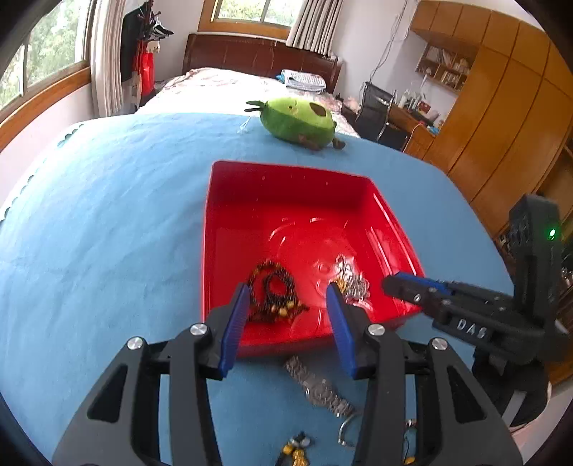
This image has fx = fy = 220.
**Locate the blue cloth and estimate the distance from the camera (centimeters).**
column 107, row 214, 24.4 centimetres

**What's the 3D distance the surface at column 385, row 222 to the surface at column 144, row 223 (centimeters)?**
A straight line from the surface at column 385, row 222 to the surface at column 144, row 223 would be 34.6 centimetres long.

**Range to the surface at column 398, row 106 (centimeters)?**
The surface at column 398, row 106 lies at roughly 209.2 centimetres from the camera.

